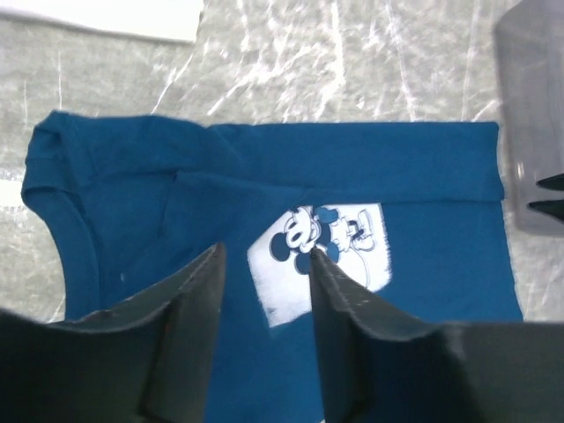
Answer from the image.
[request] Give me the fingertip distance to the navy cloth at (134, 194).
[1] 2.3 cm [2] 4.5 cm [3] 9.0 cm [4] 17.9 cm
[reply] 4
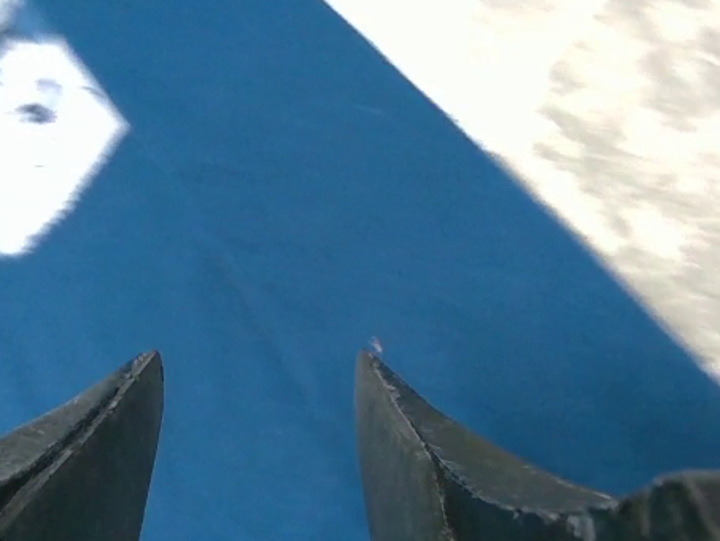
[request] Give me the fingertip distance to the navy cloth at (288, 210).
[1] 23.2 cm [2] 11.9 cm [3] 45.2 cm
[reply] 2
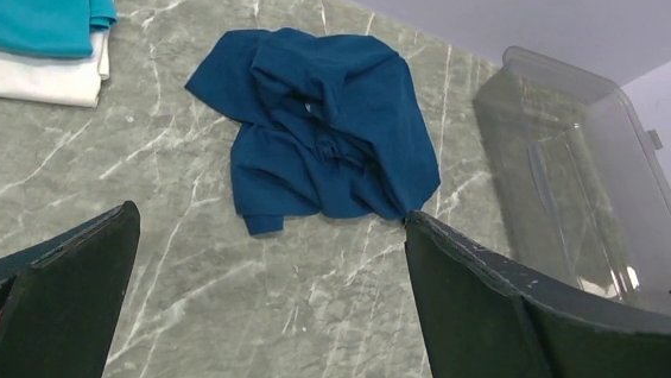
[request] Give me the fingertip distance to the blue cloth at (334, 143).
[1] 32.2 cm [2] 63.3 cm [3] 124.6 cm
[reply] 1
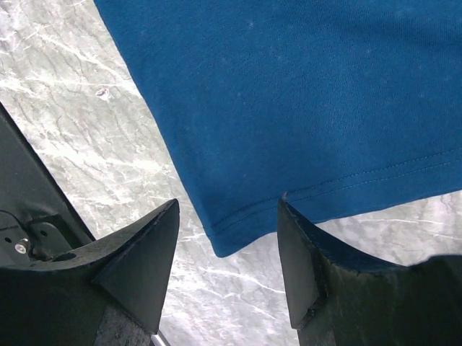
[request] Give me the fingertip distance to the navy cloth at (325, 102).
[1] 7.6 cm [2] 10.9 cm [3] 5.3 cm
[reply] 1
